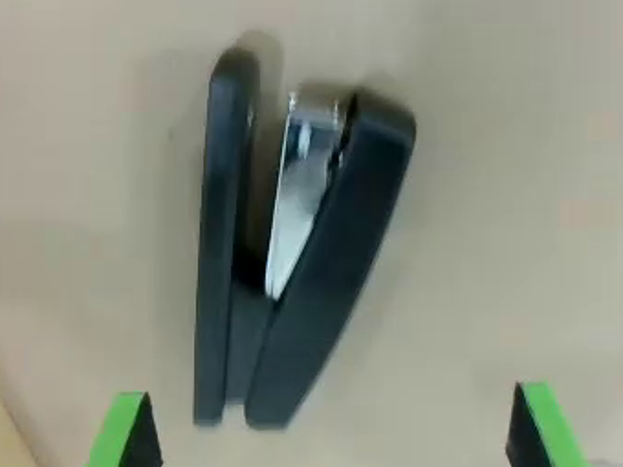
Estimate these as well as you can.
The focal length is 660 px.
What's the depth of the point at <240, 380> in this frame? Measure in mm.
Answer: Roughly 212 millimetres.
what is distance of the point at <140, 70> to the camera
Measure in mm.
Answer: Around 193 millimetres.
Determine the distance from the point at <486, 286> to the point at <147, 130>. Measure in mm.
Answer: Approximately 122 millimetres.
The point at <207, 352> — depth? Measure in mm.
Answer: Depth: 203 millimetres.
Determine whether the point at <541, 19> is positioned farther from the camera than the point at <486, 286>.
Answer: No
What's the depth of the point at <147, 130> in this frame? Measure in mm.
Answer: Approximately 202 millimetres.
In the actual world, the point at <140, 70> is how far from the point at <541, 19>? Measure in mm.
Answer: Roughly 120 millimetres.
